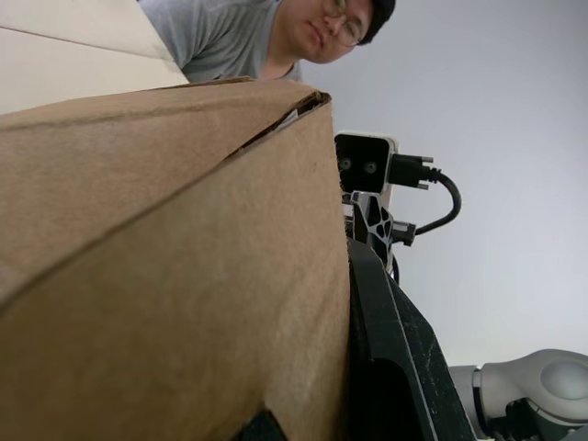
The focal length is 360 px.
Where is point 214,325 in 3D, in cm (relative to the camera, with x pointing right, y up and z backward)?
(-1.1, -1.4, -4.8)

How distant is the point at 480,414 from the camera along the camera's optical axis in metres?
0.298

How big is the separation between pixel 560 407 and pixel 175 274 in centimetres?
34.1

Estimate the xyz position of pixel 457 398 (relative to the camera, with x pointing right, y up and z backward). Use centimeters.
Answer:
(2.5, -2.7, -5.4)

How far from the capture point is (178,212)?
0.157 ft

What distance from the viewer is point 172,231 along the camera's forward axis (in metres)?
0.047

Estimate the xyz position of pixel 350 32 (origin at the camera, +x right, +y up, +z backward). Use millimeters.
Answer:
(117, 388, -749)

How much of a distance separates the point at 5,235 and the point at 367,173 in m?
0.205

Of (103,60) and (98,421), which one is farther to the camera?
(103,60)

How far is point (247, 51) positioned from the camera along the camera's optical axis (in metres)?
0.781

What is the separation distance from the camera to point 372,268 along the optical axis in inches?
2.91

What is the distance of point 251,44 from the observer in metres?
0.778

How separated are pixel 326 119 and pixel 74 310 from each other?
50mm

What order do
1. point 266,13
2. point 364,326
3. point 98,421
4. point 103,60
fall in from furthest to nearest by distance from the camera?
point 266,13 → point 103,60 → point 364,326 → point 98,421

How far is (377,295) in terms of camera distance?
0.067m

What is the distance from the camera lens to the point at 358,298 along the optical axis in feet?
0.222

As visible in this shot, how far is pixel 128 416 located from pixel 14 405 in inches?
0.46

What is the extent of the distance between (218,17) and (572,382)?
31.62 inches

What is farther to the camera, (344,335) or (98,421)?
(344,335)

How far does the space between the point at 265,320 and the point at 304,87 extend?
0.043 metres

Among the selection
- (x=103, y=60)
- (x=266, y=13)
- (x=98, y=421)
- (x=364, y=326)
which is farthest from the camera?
(x=266, y=13)

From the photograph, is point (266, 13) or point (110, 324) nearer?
point (110, 324)

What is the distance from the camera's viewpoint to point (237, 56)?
0.779m
